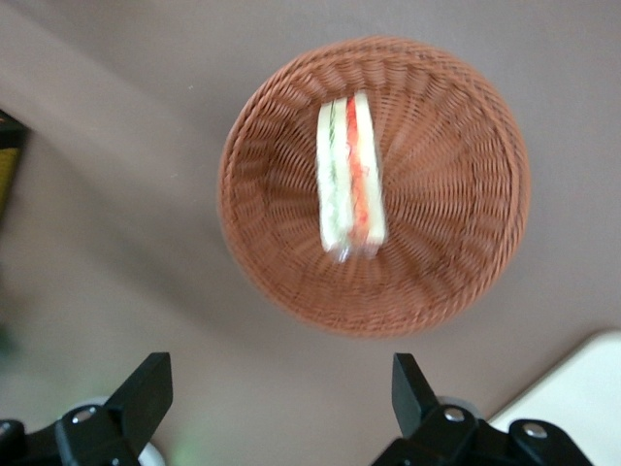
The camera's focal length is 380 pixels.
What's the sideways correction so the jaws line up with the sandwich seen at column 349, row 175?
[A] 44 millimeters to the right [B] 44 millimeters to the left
[A]
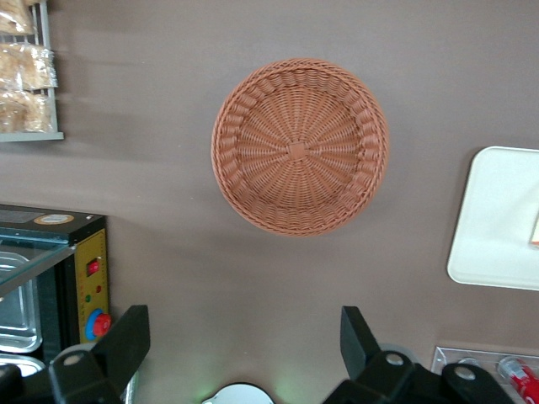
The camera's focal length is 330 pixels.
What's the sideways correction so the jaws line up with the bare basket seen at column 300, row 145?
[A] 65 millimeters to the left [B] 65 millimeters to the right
[B]
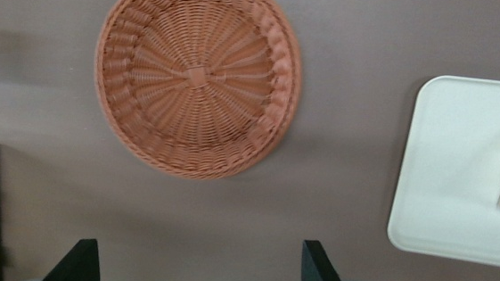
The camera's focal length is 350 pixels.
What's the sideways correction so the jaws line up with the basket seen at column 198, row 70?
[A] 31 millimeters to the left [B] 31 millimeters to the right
[A]
